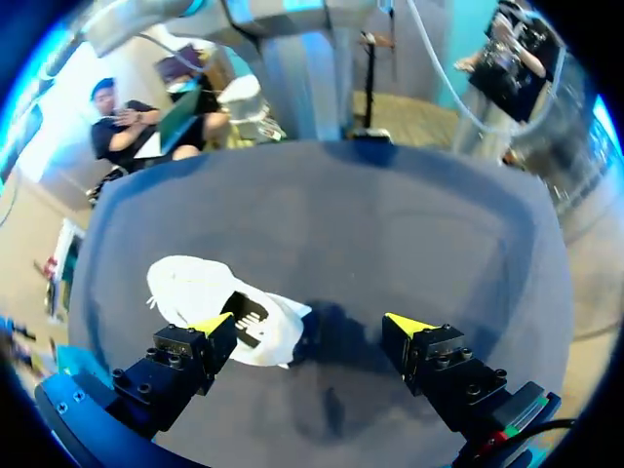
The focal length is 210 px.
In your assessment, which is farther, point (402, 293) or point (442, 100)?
point (442, 100)

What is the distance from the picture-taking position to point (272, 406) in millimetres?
222

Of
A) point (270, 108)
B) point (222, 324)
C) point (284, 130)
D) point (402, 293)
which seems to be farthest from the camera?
point (284, 130)

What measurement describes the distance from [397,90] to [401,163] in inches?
81.98

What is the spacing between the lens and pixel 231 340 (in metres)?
0.10

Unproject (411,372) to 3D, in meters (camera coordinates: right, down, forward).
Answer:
(0.044, 0.058, 0.067)

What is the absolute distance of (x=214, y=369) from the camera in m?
0.07

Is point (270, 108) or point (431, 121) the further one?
point (431, 121)

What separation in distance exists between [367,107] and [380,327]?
123.4 cm

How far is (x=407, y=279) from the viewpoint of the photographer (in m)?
0.27

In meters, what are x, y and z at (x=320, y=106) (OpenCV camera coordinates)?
(0.033, -0.451, 0.604)

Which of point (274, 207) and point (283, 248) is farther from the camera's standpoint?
point (274, 207)

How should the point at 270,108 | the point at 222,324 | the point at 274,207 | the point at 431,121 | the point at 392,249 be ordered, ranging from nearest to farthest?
the point at 222,324
the point at 392,249
the point at 274,207
the point at 270,108
the point at 431,121

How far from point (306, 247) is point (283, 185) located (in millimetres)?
130

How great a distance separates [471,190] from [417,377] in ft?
1.34

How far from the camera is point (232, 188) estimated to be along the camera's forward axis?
385 millimetres

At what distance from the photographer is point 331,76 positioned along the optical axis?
513 millimetres

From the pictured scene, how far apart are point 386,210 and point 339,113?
1.818ft

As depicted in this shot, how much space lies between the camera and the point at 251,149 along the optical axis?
425mm

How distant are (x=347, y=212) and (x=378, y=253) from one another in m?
0.09

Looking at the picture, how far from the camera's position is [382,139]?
3.079ft

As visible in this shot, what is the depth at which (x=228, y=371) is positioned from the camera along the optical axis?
24.9 centimetres

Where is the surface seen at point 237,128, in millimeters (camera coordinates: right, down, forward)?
(-610, -919, 1469)
